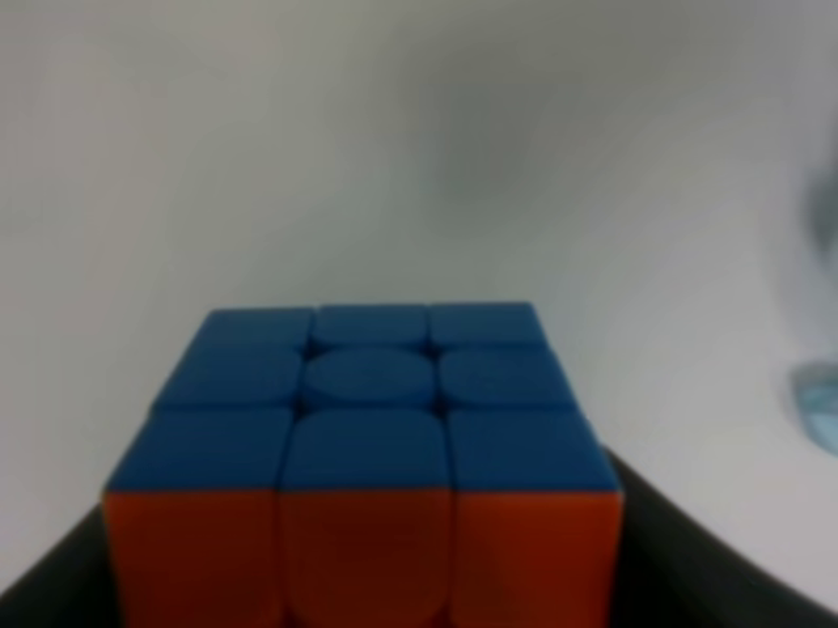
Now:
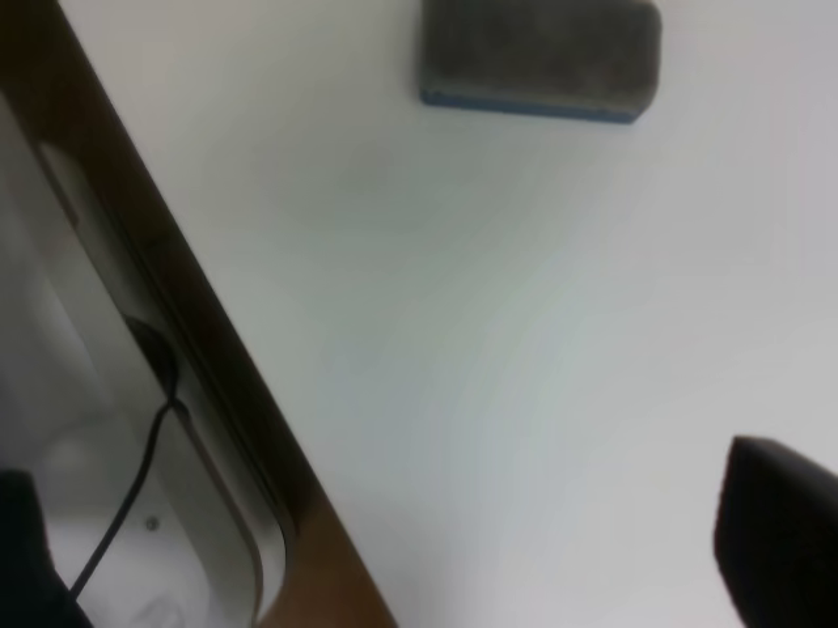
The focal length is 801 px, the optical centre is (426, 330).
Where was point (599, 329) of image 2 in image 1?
out of view
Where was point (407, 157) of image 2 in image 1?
out of view
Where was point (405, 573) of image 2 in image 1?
out of view
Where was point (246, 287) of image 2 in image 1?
out of view
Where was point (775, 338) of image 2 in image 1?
out of view
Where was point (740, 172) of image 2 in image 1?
out of view
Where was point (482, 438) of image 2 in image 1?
out of view
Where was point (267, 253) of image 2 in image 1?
out of view
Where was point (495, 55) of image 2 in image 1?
out of view
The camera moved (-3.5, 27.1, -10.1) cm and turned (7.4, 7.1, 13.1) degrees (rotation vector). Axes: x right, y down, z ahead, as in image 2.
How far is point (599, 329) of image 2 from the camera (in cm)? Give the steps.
Match in image 1: out of view, so can't triangulate
Depth by eye ≈ 36.6 cm
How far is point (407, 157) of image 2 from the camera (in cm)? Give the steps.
Match in image 1: out of view, so can't triangulate
Depth by eye ≈ 37.5 cm
